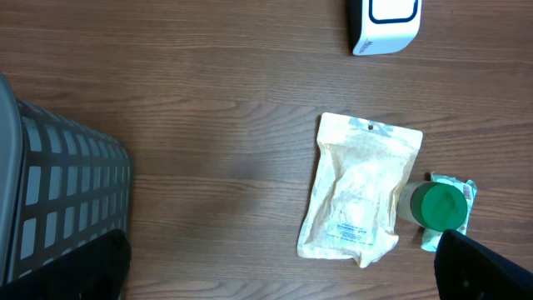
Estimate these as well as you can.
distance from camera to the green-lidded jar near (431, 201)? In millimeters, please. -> About 360 mm.
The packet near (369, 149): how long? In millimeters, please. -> About 217 mm.
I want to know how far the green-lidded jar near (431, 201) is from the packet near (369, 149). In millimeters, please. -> About 110 mm.
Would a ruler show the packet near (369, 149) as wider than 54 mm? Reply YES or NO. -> YES.
